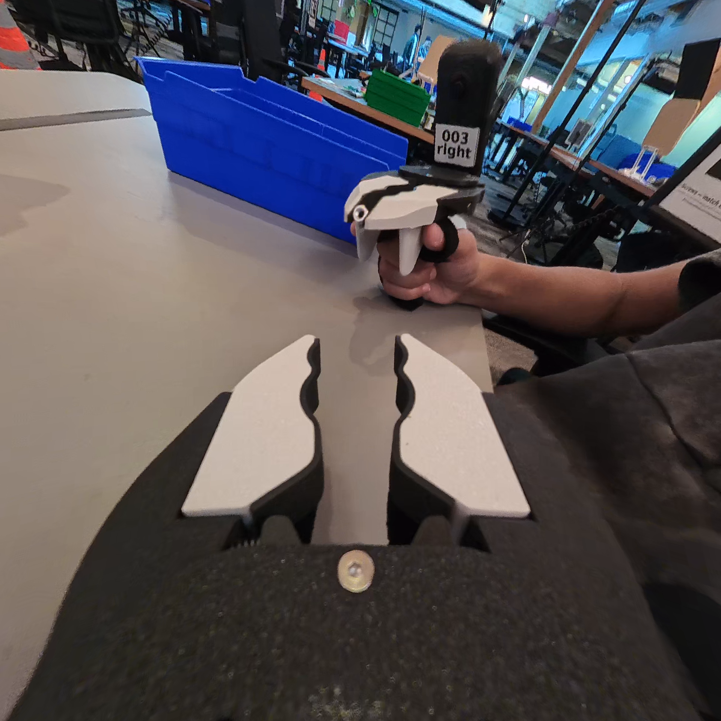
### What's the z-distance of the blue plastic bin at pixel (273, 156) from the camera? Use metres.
0.340 m

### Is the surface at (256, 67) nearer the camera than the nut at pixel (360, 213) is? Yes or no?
no

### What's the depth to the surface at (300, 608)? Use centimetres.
4.5 cm

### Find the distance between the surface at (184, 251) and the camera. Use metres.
0.285 m

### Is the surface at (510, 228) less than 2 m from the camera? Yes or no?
no

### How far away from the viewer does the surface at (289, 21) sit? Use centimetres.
320.0 cm

